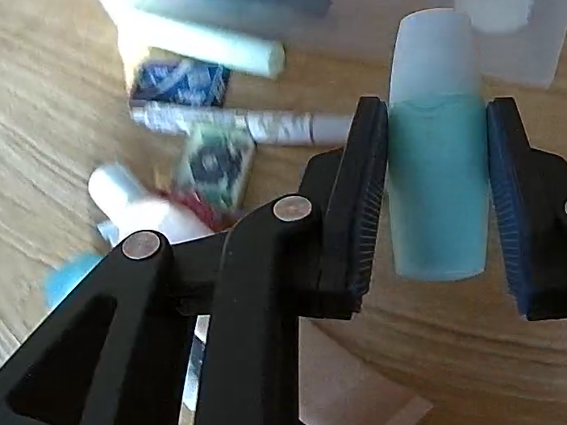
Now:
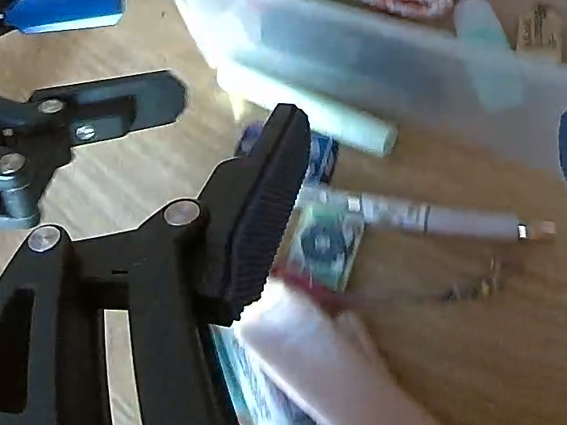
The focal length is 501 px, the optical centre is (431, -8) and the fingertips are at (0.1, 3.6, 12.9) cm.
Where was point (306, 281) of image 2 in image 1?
[195, 203]
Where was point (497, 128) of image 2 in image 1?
[382, 31]
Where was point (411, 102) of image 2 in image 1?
[298, 20]
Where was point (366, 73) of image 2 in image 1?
out of view
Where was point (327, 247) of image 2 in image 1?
[214, 166]
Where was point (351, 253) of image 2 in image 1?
[239, 170]
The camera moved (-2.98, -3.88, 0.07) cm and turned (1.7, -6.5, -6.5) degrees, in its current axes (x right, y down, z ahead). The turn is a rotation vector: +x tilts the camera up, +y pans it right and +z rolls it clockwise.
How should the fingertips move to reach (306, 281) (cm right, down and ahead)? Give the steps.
Same point in image 1: (195, 203)
Lens distortion: too large to triangulate
Depth by eye ≈ 16.9 cm
Right of the camera ≈ -4.9 cm
Down from the camera ≈ 11.4 cm
From the fingertips = (right, down, depth) − fingertips = (-4.9, 11.4, 16.9) − (0.1, 3.6, 12.9) = (-5.0, 7.8, 4.0) cm
Between the fingers? no
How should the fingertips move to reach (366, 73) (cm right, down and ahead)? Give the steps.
Same point in image 1: out of view, so can't triangulate
Depth by eye ≈ 21.6 cm
Right of the camera = (x − centre x) × depth / focal length = (366 − 431) × 21.6 / 501 = -2.8 cm
Down from the camera = (y − centre y) × depth / focal length = (73 − (-8)) × 21.6 / 501 = 3.5 cm
From the fingertips = (right, down, depth) − fingertips = (-2.8, 3.5, 21.6) − (0.1, 3.6, 12.9) = (-2.9, -0.1, 8.7) cm
Between the fingers? no
